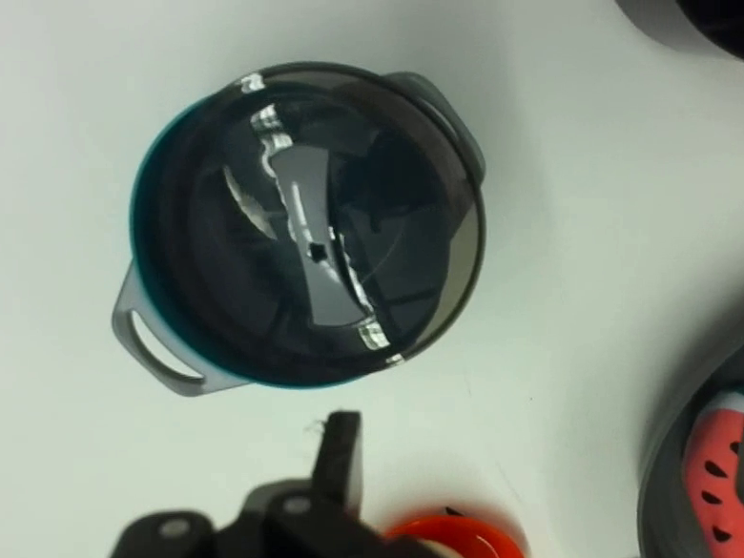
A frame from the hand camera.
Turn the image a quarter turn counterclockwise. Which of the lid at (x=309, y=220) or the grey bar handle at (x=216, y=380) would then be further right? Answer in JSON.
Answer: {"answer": "the grey bar handle"}
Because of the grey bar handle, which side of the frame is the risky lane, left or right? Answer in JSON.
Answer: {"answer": "left"}
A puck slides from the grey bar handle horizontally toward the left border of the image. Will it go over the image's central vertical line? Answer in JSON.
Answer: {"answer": "no"}
